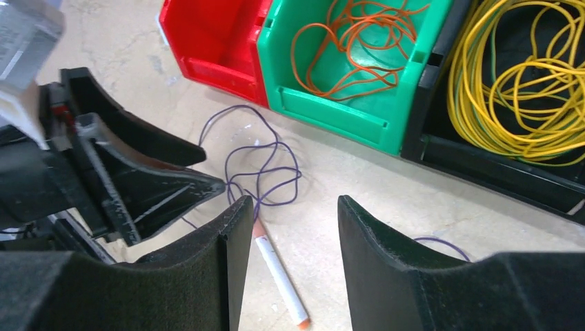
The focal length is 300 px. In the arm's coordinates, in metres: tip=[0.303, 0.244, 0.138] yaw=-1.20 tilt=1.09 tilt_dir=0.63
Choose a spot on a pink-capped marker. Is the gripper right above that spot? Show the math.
Pink-capped marker: at (297, 312)
Where the gripper would land: (359, 205)
Error right in the image ≈ -0.060 m
Error up in the image ≈ -0.097 m
Image right, in the arm's axes = (cos(yaw), sin(yaw)) = (cos(-1.20), sin(-1.20)) = (0.362, -0.932)
Image up, in the arm's axes = (-sin(yaw), cos(yaw)) = (0.932, 0.362)
Move = error right × image right + error up × image up = -0.060 × (0.362, -0.932) + (-0.097) × (0.932, 0.362) = (-0.112, 0.021) m
Target = tip + move = (0.303, 0.244) + (-0.112, 0.021) = (0.191, 0.265) m
Distance to move = √((-0.112)² + 0.021²) = 0.114 m
Lined up (within 0.02 m)? 0.114 ≥ 0.02, so no
